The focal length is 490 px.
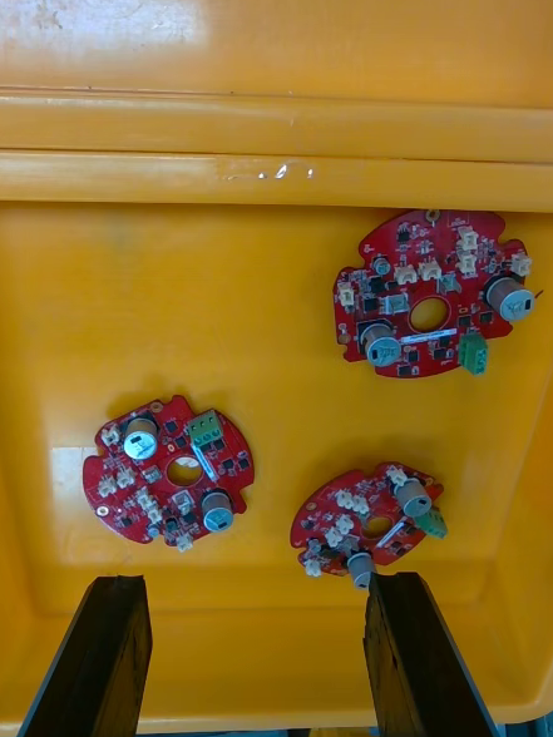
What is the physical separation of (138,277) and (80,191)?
0.078m

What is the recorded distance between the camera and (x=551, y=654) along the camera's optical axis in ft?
0.920

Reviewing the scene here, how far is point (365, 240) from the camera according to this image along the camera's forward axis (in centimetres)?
22.0

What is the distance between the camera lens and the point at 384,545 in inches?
12.11

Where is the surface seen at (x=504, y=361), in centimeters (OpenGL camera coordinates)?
(12.0, 0.4, -26.2)

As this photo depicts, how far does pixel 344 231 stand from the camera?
22.6 centimetres

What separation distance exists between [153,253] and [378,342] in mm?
112

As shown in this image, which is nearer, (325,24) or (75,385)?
(325,24)

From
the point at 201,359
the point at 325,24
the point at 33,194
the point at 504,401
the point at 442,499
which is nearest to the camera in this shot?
the point at 33,194

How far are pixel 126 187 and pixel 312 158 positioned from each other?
0.196 ft

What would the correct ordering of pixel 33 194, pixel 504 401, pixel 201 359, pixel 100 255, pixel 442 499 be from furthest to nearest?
1. pixel 442 499
2. pixel 504 401
3. pixel 201 359
4. pixel 100 255
5. pixel 33 194

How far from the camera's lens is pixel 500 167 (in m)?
0.158

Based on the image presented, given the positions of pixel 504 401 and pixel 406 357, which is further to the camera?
pixel 504 401

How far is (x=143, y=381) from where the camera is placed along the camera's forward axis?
0.831 ft

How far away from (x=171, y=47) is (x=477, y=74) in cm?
12.6

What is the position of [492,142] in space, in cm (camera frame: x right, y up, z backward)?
(6.8, 7.1, -15.4)

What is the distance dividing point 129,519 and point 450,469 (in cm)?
18.6

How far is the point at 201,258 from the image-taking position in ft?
0.745

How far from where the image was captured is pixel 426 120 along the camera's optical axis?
15.0 centimetres

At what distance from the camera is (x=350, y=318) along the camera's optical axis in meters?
0.238

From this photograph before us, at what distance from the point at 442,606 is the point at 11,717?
0.272 metres

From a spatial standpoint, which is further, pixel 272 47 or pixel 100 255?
pixel 100 255

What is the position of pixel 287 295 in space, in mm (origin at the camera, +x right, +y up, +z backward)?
(5, 35, -238)
